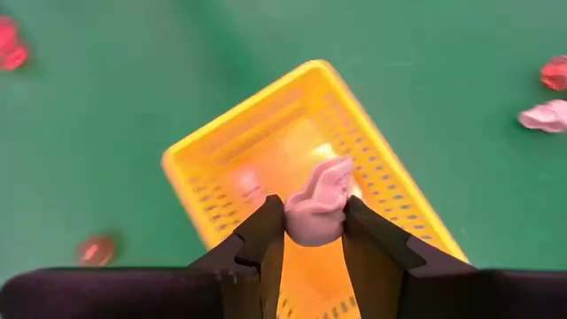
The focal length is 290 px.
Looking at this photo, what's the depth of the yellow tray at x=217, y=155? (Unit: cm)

19.6 centimetres

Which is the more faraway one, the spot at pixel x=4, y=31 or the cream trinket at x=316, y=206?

The spot at pixel x=4, y=31

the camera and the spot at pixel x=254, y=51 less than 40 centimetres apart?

Yep

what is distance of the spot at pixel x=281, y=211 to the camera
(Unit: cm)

9.3 centimetres

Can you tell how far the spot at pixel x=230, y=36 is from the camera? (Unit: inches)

9.6 inches

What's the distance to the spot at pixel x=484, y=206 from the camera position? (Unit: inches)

8.4 inches

